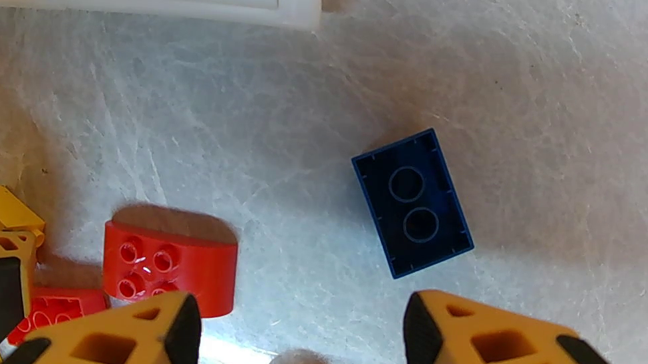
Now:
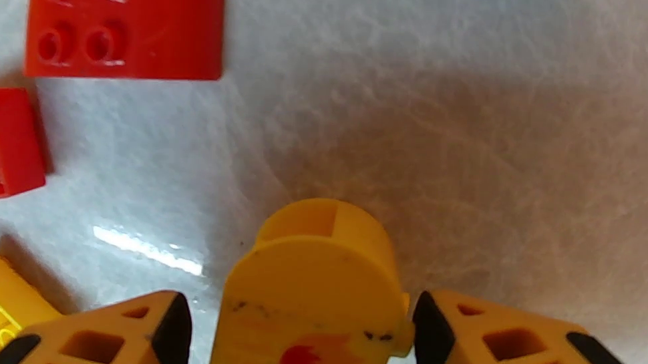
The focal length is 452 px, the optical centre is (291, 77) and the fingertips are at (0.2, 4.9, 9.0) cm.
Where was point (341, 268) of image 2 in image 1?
out of view
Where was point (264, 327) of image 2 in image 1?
out of view
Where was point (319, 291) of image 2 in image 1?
out of view
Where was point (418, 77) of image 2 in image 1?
[351, 324]
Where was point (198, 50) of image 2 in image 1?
[219, 300]
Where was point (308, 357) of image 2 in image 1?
out of view
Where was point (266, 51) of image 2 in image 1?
[261, 300]
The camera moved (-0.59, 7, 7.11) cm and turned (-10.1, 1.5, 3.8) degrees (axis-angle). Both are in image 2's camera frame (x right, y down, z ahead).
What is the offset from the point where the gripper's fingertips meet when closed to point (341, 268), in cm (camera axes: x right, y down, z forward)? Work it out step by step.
Same point in image 1: out of view, so can't triangulate
Estimated depth: about 8.0 cm
Right of the camera: about 1.0 cm
Down from the camera: about 3.6 cm
Offset = (right, down, depth) - fingertips = (1.0, 3.6, 8.0) - (0.2, 4.9, 9.0) = (0.8, -1.3, -1.0) cm
Would closing now pinch that exact spot? maybe
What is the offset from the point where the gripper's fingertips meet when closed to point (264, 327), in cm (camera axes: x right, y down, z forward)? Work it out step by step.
Same point in image 1: out of view, so can't triangulate
Estimated depth: about 8.1 cm
Right of the camera: about -0.6 cm
Down from the camera: about 5.1 cm
Offset = (right, down, depth) - fingertips = (-0.6, 5.1, 8.1) - (0.2, 4.9, 9.0) = (-0.8, 0.2, -0.9) cm
Would closing now pinch that exact spot? yes
